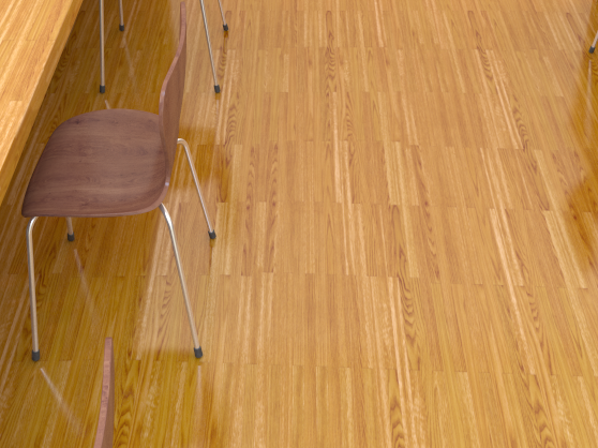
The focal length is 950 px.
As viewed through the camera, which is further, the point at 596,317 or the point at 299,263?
the point at 299,263

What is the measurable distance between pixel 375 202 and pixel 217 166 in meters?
0.48

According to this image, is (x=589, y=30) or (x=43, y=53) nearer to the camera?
(x=43, y=53)

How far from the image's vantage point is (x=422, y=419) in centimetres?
202

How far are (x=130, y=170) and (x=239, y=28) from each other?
139 cm

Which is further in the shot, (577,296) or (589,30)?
(589,30)

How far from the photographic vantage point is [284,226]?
8.28 feet

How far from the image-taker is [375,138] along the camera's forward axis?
283 cm

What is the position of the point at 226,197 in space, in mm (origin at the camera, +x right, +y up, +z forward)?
(-197, 72, 2623)

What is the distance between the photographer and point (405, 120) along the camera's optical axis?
9.52ft

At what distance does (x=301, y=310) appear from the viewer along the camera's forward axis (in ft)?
7.49

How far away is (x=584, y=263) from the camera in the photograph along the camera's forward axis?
2.39 metres

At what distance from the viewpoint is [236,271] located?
239 cm

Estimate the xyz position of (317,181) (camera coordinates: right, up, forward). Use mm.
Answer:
(53, 119, 2671)

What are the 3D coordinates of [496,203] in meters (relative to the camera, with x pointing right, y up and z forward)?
(0.54, 0.06, 2.58)

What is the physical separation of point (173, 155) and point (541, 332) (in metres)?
0.94

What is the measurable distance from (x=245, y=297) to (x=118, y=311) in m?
0.30

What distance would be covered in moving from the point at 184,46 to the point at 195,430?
0.79 metres

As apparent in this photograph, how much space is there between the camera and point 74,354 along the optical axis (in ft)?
7.21

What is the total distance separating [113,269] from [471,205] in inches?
37.8

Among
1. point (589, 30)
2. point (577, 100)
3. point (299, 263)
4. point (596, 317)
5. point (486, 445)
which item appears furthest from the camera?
point (589, 30)

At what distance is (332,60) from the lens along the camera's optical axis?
10.4ft

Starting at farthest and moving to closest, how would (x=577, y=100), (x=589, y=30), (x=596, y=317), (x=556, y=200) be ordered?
(x=589, y=30)
(x=577, y=100)
(x=556, y=200)
(x=596, y=317)
